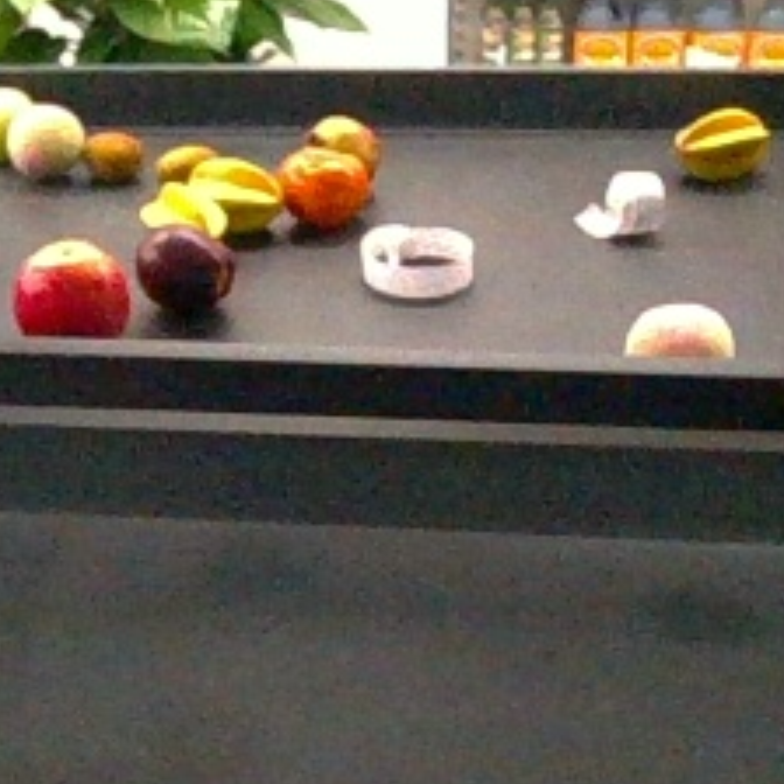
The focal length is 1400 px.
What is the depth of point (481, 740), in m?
0.739
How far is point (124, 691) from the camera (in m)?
0.777
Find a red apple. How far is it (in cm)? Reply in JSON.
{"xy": [75, 292], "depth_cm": 110.4}
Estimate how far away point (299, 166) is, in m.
1.334
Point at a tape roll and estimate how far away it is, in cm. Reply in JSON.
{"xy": [414, 264], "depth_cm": 122.2}
